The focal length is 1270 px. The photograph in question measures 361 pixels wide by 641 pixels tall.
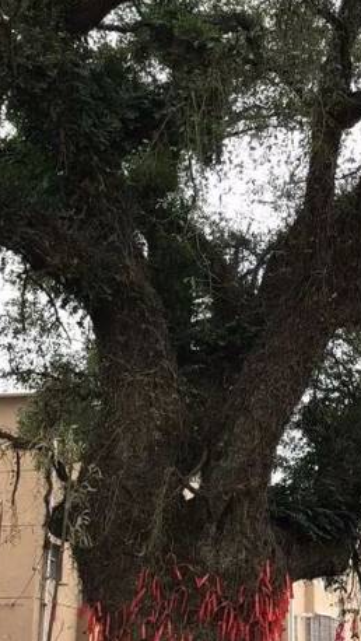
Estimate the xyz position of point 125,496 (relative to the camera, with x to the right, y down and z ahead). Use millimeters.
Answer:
(-623, 1990, 14454)

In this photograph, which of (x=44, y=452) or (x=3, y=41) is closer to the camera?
(x=44, y=452)

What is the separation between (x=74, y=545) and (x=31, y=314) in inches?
179

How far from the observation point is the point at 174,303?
651 inches

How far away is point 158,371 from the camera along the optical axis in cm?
1496

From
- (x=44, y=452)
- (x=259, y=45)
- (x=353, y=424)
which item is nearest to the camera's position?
(x=44, y=452)

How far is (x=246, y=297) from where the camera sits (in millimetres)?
16256

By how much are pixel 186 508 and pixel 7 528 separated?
13.5 meters

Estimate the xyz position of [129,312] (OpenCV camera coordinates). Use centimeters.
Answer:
(-61, -9, 1520)

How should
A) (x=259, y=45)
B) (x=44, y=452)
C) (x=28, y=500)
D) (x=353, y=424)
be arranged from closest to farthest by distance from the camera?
(x=44, y=452) → (x=259, y=45) → (x=353, y=424) → (x=28, y=500)

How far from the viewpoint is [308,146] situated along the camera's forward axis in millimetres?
14381

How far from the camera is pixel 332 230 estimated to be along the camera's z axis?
14.8 meters

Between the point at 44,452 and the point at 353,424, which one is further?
the point at 353,424

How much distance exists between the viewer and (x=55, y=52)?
1456 cm

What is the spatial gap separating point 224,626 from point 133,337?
352cm

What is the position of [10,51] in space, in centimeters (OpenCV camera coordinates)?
(-193, -306, 1444)

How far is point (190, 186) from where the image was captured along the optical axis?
1633cm

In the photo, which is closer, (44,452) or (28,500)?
(44,452)

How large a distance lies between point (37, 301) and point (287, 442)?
4.05 meters

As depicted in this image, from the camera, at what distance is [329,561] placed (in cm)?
1704

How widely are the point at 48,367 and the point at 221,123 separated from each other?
4.62 meters

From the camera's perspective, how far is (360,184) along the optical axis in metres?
14.8

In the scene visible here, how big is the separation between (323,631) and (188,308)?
2699 centimetres
